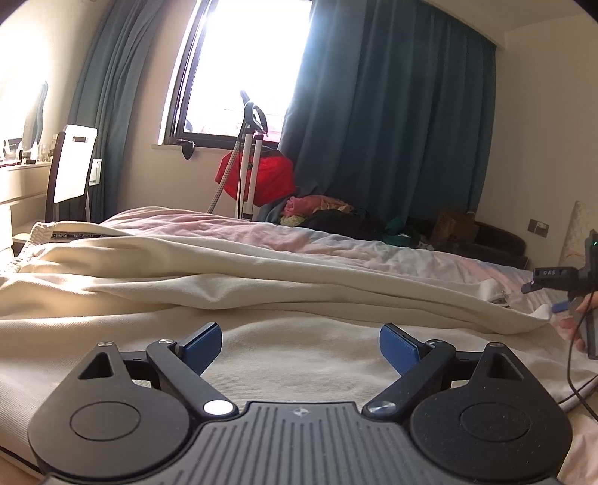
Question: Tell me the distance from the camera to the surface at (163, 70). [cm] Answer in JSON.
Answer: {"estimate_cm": 134}

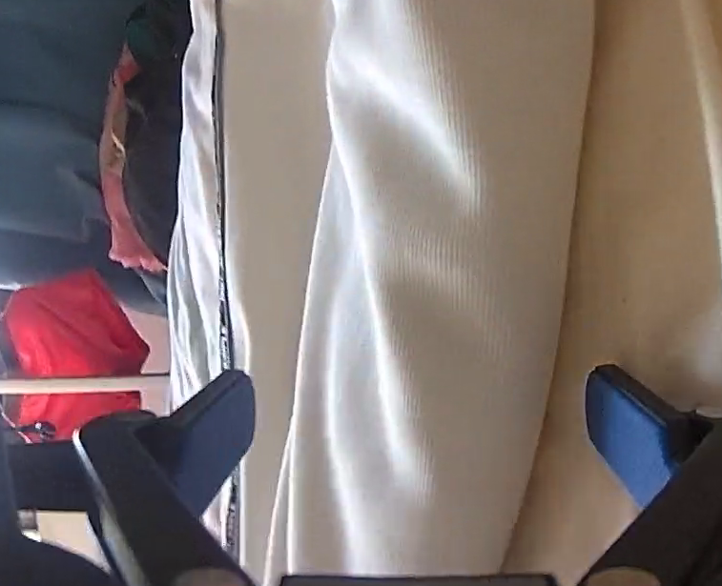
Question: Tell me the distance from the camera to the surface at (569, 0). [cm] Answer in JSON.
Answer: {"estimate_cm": 13}

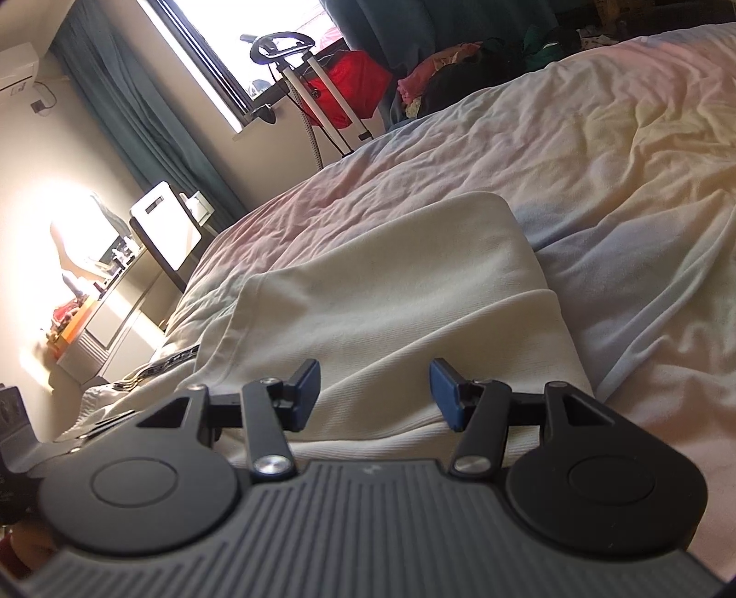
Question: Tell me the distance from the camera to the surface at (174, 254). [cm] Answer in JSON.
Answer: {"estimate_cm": 133}

